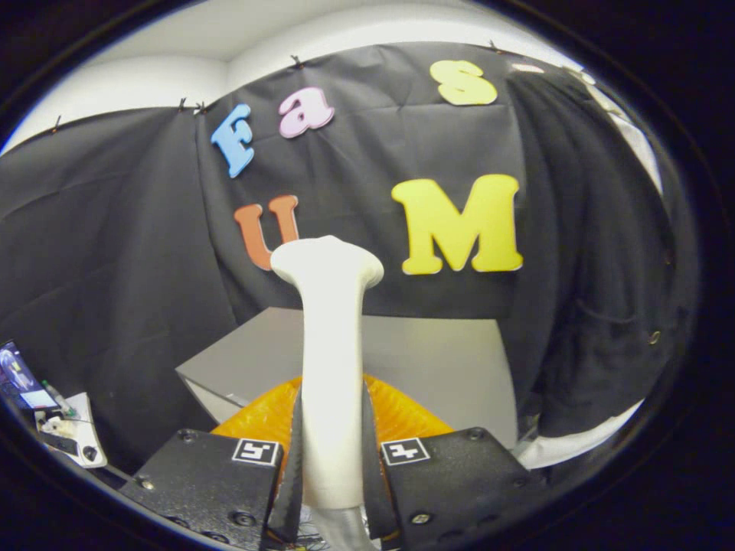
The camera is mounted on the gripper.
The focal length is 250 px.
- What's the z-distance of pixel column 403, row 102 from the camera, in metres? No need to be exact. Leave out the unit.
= 0.24
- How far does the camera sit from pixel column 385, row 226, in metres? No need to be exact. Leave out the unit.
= 0.33
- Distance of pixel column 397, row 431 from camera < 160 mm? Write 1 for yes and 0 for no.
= 1
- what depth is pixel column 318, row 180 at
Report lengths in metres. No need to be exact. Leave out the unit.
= 0.34
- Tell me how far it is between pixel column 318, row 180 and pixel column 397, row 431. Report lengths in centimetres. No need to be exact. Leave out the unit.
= 36
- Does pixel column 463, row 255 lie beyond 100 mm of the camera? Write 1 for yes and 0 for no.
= 1
